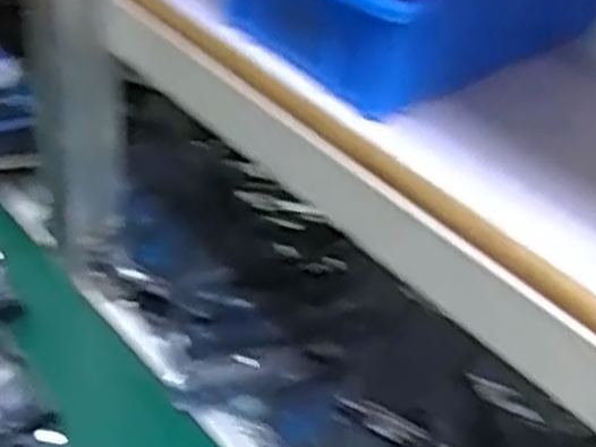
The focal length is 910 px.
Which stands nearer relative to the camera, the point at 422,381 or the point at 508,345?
the point at 508,345

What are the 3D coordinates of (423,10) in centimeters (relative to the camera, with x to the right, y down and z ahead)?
(5.2, -9.1, 39.9)

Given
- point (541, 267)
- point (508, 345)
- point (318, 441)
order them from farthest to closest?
point (318, 441)
point (508, 345)
point (541, 267)

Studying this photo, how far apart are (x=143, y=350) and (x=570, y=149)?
292 mm

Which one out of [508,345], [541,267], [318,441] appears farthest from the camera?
[318,441]

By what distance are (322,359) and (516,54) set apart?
22.6 centimetres

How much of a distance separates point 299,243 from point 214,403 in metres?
0.131

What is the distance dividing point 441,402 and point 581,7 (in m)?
0.237

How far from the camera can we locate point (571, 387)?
429 mm

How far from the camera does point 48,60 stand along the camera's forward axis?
565 mm

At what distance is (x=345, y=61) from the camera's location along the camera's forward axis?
420mm

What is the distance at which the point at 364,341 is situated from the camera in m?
0.590

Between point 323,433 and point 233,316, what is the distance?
9.7 centimetres

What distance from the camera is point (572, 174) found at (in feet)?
1.479

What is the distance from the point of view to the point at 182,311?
59.7cm

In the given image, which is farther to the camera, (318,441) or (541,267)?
(318,441)

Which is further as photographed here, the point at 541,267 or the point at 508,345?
the point at 508,345

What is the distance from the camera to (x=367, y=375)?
0.579 m

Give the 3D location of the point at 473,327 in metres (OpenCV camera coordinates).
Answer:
(0.081, 0.049, 0.447)

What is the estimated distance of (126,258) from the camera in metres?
0.616

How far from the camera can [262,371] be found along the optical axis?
584 mm

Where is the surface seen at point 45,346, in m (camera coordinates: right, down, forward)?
(-0.187, 0.092, 0.655)

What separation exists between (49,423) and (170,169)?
226 millimetres
